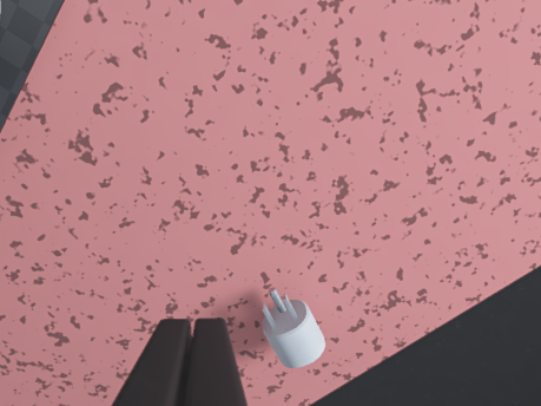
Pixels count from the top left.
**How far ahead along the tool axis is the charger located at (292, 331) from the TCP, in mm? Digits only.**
123

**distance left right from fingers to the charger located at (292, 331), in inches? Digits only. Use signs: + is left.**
-1.5

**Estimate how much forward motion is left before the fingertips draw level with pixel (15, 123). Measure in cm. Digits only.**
14.4

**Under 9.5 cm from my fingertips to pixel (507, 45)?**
No.

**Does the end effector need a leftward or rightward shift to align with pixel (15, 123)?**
left

